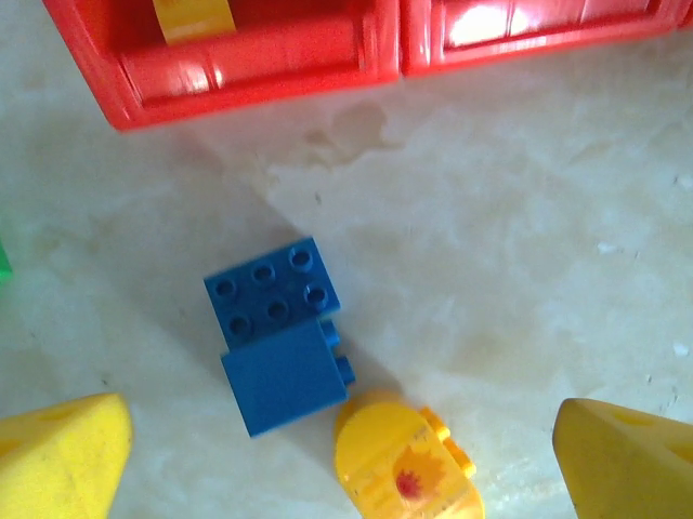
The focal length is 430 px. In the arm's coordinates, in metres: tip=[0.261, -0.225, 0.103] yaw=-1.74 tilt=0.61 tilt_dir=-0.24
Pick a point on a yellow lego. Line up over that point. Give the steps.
Yellow lego: at (406, 470)
Going straight down, the gripper lands at: (333, 384)
Offset right in the picture ≈ 0.025 m
Offset up in the picture ≈ -0.029 m
Picture right, in the arm's axes = (cos(yaw), sin(yaw)) = (cos(-1.74), sin(-1.74)) = (-0.168, -0.986)
Picture up, in the arm's axes = (-sin(yaw), cos(yaw)) = (0.986, -0.168)
Move = offset right × picture right + offset up × picture up = 0.025 × (-0.168, -0.986) + (-0.029) × (0.986, -0.168) = (-0.033, -0.020) m
Goal = tip + move = (0.261, -0.225) + (-0.033, -0.020) = (0.228, -0.245) m
Length of the move = √((-0.033)² + (-0.020)²) = 0.039 m
Already lined up (within 0.02 m)? 0.039 ≥ 0.02, so no
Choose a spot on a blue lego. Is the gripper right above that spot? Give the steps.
Blue lego: at (276, 336)
Going straight down, the gripper lands at: (333, 384)
Offset right in the picture ≈ -0.021 m
Offset up in the picture ≈ 0.017 m
Picture right, in the arm's axes = (cos(yaw), sin(yaw)) = (cos(-1.74), sin(-1.74)) = (-0.168, -0.986)
Picture up, in the arm's axes = (-sin(yaw), cos(yaw)) = (0.986, -0.168)
Move = offset right × picture right + offset up × picture up = -0.021 × (-0.168, -0.986) + 0.017 × (0.986, -0.168) = (0.020, 0.018) m
Goal = tip + move = (0.261, -0.225) + (0.020, 0.018) = (0.281, -0.207) m
Length of the move = √(0.020² + 0.018²) = 0.027 m
Lined up (within 0.02 m)? 0.027 ≥ 0.02, so no
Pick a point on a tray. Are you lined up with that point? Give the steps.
Tray: at (239, 65)
Going straight down, the gripper lands at: (333, 384)
Offset right in the picture ≈ -0.038 m
Offset up in the picture ≈ 0.120 m
Picture right, in the arm's axes = (cos(yaw), sin(yaw)) = (cos(-1.74), sin(-1.74)) = (-0.168, -0.986)
Picture up, in the arm's axes = (-sin(yaw), cos(yaw)) = (0.986, -0.168)
Move = offset right × picture right + offset up × picture up = -0.038 × (-0.168, -0.986) + 0.120 × (0.986, -0.168) = (0.125, 0.017) m
Goal = tip + move = (0.261, -0.225) + (0.125, 0.017) = (0.386, -0.208) m
Length of the move = √(0.125² + 0.017²) = 0.126 m
Lined up (within 0.02 m)? 0.126 ≥ 0.02, so no
